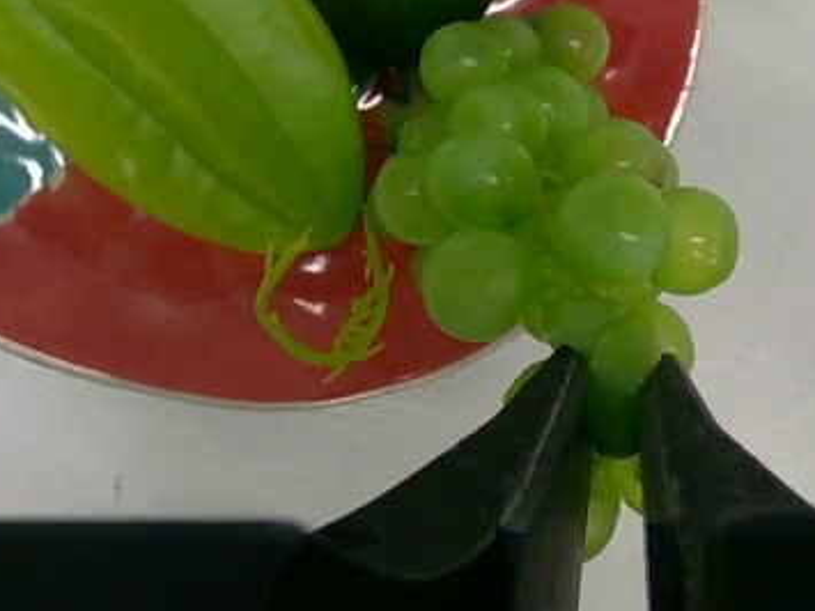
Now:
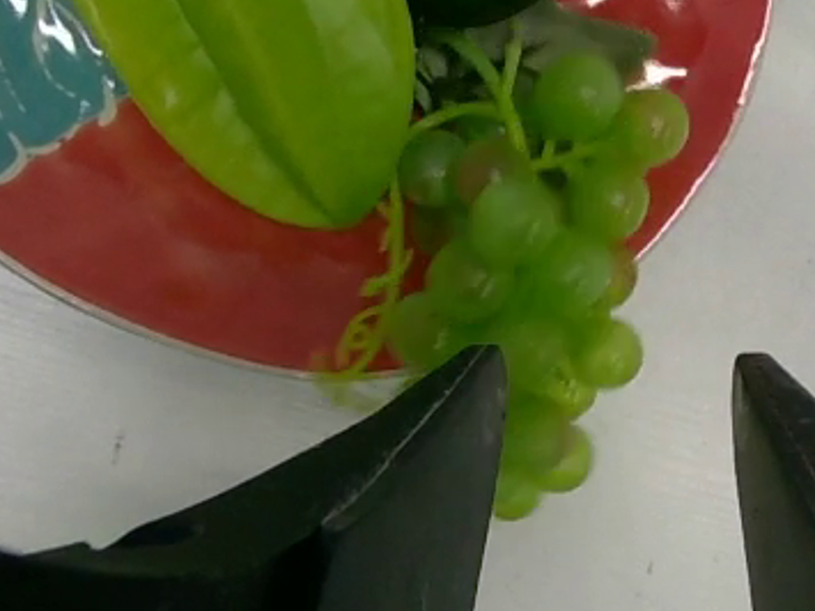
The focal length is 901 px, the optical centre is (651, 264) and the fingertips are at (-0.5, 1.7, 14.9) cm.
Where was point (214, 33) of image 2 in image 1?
[145, 96]
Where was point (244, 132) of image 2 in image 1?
[208, 179]
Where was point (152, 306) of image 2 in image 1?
[119, 358]
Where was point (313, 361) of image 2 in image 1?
[285, 392]
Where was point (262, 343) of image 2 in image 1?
[232, 381]
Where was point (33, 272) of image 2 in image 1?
[1, 336]
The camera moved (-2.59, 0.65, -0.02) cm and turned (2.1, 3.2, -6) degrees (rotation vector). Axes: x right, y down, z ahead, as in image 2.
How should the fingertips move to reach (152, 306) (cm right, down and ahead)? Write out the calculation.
In image 1: (119, 358)
Lens distortion: small
With the camera's turn undone = (119, 358) rotated by (-2.1, -3.2, 6) degrees = (38, 334)
Disparity in x = 38 - 152 = -114 px
Pixels from centre = 38 - 651 = -613 px
Depth = (focal length * move right - pixels from centre * move ahead) / disparity = (901 * (-2.59) - (-613) * (-0.02)) / (-114) = (-2333.59 - 12.26) / (-114) = -2345.85 / (-114) = 20.6 cm
Right of the camera: about -11.6 cm
Down from the camera: about 1.0 cm
From the fingertips = (right, down, depth) - fingertips = (-11.6, 1.0, 20.6) - (-0.5, 1.7, 14.9) = (-11.1, -0.7, 5.7) cm
Is that point where the fingertips would close? no
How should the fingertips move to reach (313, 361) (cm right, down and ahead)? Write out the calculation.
In image 1: (285, 392)
Lens distortion: small
With the camera's turn undone = (285, 392) rotated by (-2.1, -3.2, 6) degrees = (209, 387)
Disparity in x = 209 - 313 = -104 px
Pixels from centre = 209 - 651 = -442 px
Depth = (focal length * move right - pixels from centre * move ahead) / disparity = (901 * (-2.59) - (-442) * (-0.02)) / (-104) = (-2333.59 - 8.84) / (-104) = -2342.43 / (-104) = 22.5 cm
Right of the camera = (x - centre x) * depth / focal length = (313 - 651) * 22.5 / 901 = -8.4 cm
Down from the camera = (y - centre y) * depth / focal length = (361 - 264) * 22.5 / 901 = 2.4 cm
From the fingertips = (right, down, depth) - fingertips = (-8.4, 2.4, 22.5) - (-0.5, 1.7, 14.9) = (-7.9, 0.7, 7.6) cm
Is that point where the fingertips would close? no
